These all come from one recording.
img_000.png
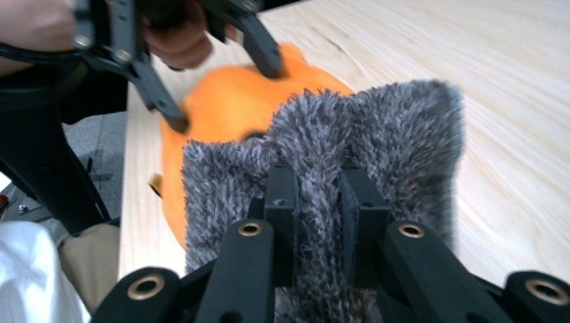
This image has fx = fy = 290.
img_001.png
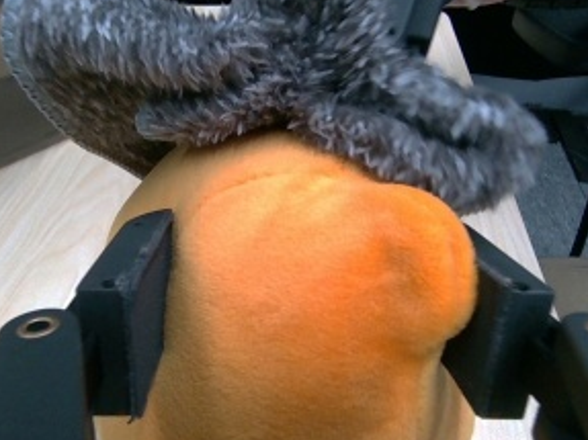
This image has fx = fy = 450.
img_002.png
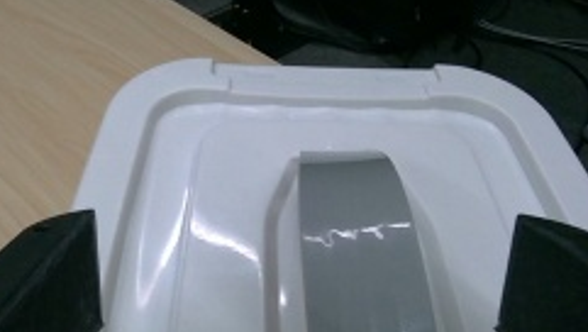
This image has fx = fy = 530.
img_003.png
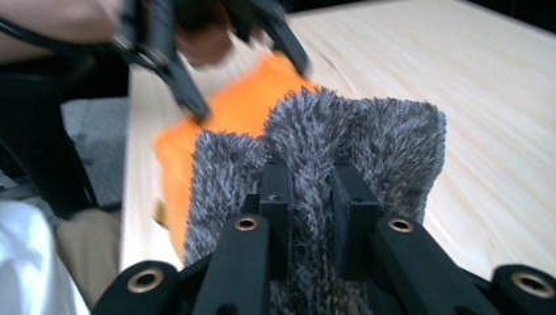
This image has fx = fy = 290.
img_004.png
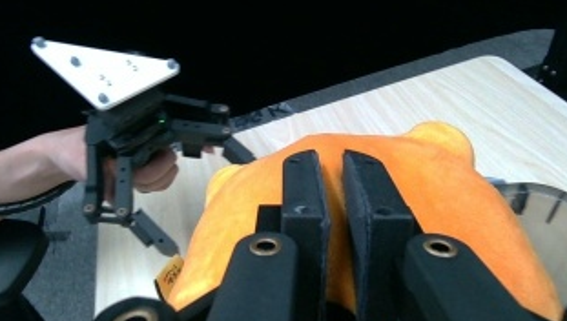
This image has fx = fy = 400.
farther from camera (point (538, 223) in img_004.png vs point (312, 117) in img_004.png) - point (312, 117) in img_004.png
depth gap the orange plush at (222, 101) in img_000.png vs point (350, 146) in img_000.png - 54 mm
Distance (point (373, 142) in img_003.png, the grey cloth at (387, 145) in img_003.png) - 5 mm
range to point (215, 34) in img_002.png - 482 mm
